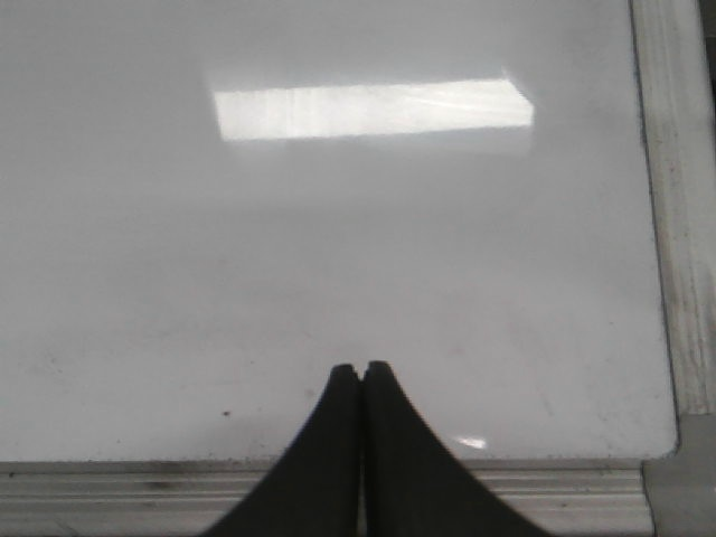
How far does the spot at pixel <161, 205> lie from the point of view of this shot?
162 mm
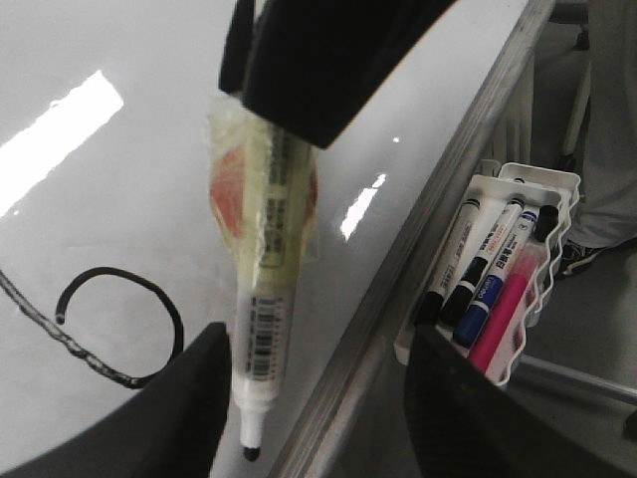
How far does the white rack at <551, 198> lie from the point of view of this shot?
447 mm
